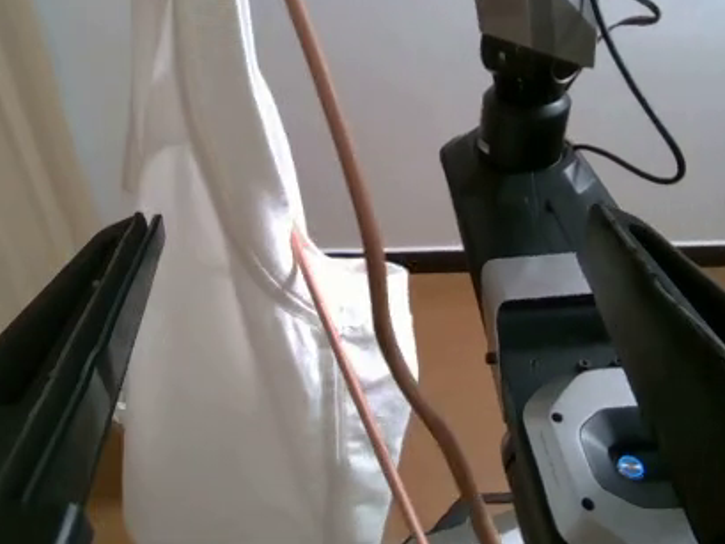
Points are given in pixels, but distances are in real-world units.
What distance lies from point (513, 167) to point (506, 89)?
0.081m

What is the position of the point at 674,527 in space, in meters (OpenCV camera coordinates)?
(0.188, 0.154, 0.358)

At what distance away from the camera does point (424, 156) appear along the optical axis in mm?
1579

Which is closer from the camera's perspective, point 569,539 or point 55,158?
point 569,539

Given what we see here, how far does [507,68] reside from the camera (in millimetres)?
521

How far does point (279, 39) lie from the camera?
130.9 centimetres

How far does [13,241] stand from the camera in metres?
1.037

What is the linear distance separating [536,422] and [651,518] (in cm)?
9.0

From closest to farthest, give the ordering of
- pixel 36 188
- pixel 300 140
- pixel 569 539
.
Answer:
1. pixel 569 539
2. pixel 36 188
3. pixel 300 140

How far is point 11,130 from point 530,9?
945mm

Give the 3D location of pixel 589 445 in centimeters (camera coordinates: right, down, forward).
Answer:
(15.7, 12.1, 40.8)

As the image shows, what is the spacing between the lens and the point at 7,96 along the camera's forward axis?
0.973 metres

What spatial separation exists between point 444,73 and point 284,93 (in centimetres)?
40.0

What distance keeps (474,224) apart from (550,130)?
11.5 cm

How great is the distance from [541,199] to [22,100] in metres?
0.956

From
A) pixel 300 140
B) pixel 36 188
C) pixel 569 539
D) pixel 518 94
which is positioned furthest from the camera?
pixel 300 140

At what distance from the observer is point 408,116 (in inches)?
58.76

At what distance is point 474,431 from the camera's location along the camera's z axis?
139.0cm

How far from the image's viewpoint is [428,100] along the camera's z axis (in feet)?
4.811

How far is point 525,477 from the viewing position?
1.328 feet

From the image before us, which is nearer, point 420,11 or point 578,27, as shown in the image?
point 578,27

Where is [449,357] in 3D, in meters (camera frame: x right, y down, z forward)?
(0.232, 0.231, 1.571)
